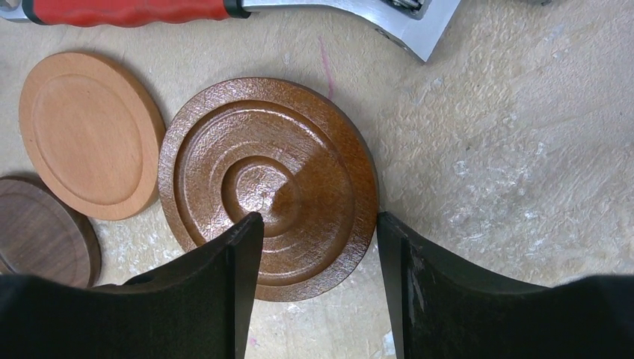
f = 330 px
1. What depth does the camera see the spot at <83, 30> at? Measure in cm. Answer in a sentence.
The spot at <83, 30> lies at roughly 16.0 cm from the camera.
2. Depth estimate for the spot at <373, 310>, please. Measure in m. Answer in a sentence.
The depth of the spot at <373, 310> is 0.169 m.
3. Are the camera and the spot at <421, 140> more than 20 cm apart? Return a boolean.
False
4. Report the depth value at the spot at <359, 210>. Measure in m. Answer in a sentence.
From the viewpoint of this photo, the spot at <359, 210> is 0.141 m away.
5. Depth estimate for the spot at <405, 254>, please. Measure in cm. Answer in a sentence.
From the lens, the spot at <405, 254> is about 10.0 cm away.
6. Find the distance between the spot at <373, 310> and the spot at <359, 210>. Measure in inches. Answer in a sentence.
A string stretched from the spot at <373, 310> to the spot at <359, 210> would measure 2.4 in.
